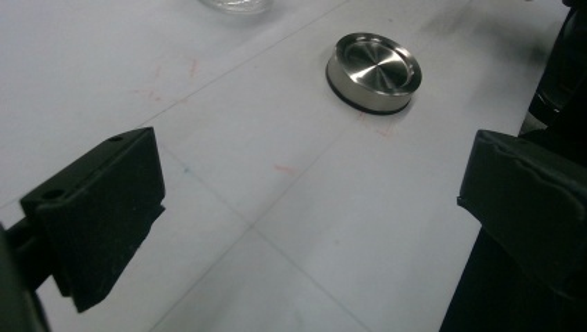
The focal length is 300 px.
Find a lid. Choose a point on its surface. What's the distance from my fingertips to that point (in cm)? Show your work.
Where the fingertips would meet: at (306, 153), depth: about 10.8 cm
Lid: at (374, 72), depth: about 22.5 cm
Ahead = object depth - fingertip depth = 22.5 - 10.8 = 11.7 cm
Right of the fingertips: about 5.6 cm
Down from the fingertips: about -6.6 cm
Distance = sqrt(ahead^2 + right^2 + down^2) = sqrt(11.7^2 + 5.6^2 + (-6.6)^2) = 14.6 cm
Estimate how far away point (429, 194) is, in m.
0.20
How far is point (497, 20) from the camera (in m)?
0.36
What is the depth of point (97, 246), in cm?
6.3
